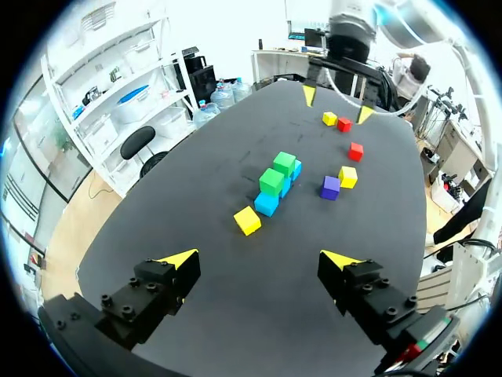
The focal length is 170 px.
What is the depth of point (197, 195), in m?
0.320
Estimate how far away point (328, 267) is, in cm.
8.7
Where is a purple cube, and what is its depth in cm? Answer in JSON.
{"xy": [330, 190], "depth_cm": 26.9}
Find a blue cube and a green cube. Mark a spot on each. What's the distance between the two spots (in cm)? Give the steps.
Blue cube: at (265, 203), depth ≈ 26.2 cm
Green cube: at (271, 180), depth ≈ 25.2 cm
Gap in the image plane ≈ 3.7 cm
Depth gap = 26.2 - 25.2 = 1.0 cm
Distance = sqrt(gap in the image plane^2 + depth gap^2) = sqrt(3.7^2 + 1.0^2) = 3.8 cm
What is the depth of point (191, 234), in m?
0.271
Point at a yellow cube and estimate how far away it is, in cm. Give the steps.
Location: (248, 220)
Edges: (241, 210), (254, 230)
Span in the image = sqrt((254 - 241)^2 + (230 - 210)^2) = 24 px
True span ≈ 3.7 cm
Depth = focal length * true span / span in the image = 170 * 3.7 / 24 = 26.2 cm
